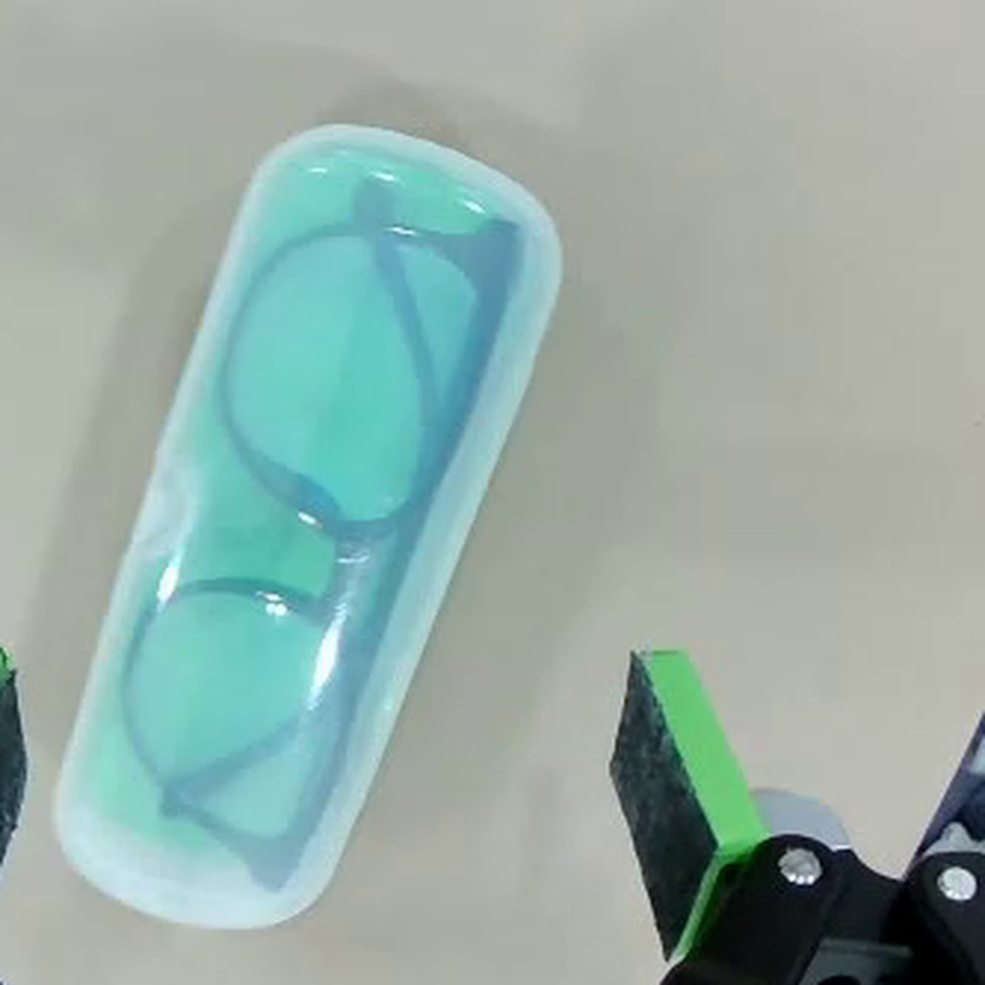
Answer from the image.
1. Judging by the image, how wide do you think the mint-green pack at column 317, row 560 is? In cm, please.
6.5 cm
